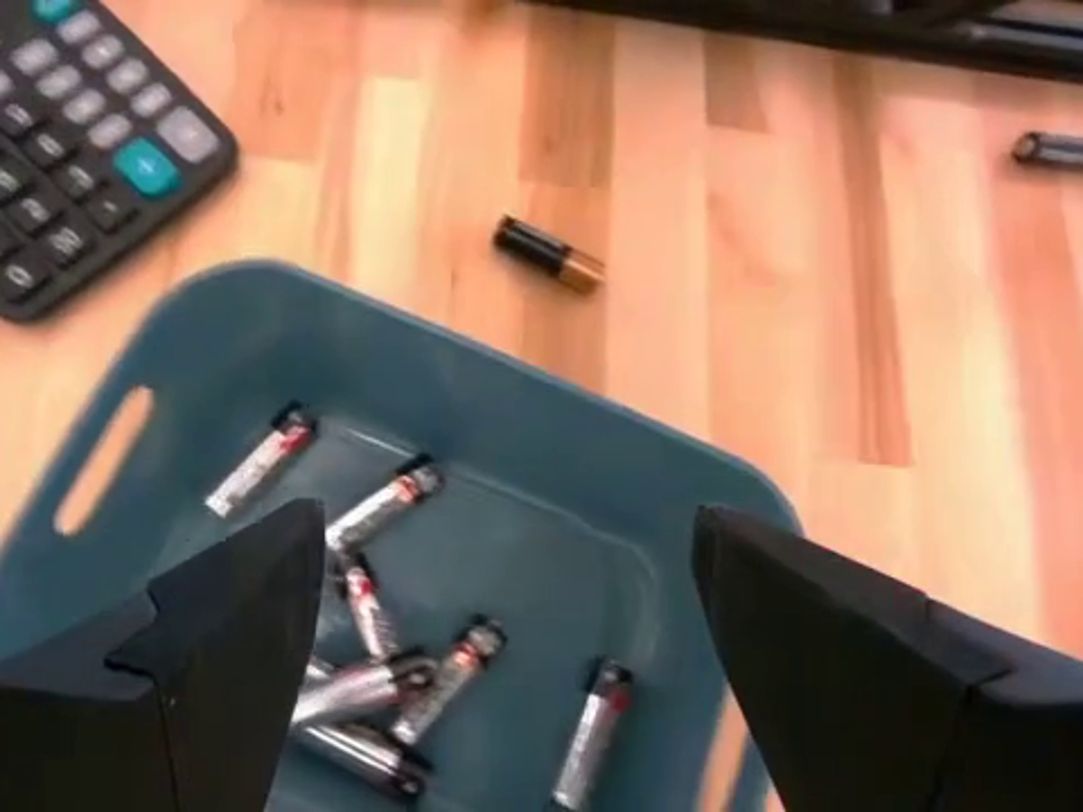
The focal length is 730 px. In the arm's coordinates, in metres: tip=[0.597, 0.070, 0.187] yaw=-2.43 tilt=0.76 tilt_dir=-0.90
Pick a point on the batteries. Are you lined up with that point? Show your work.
Batteries: at (386, 655)
Where the gripper would land if lowered straight down: (463, 646)
Error right in the picture: about -0.025 m
Error up in the picture: about -0.003 m
Picture right, in the arm's axes = (cos(yaw), sin(yaw)) = (cos(-2.43), sin(-2.43)) = (-0.757, -0.653)
Picture up, in the arm's axes = (-sin(yaw), cos(yaw)) = (0.653, -0.757)
Move = error right * picture right + error up * picture up = -0.025 * (-0.757, -0.653) + (-0.003) * (0.653, -0.757) = (0.017, 0.019) m
Goal = tip + move = (0.597, 0.070) + (0.017, 0.019) = (0.614, 0.089) m
Length of the move = sqrt(0.017^2 + 0.019^2) = 0.025 m
Lined up (within 0.02 m)? 0.025 >= 0.02, so no
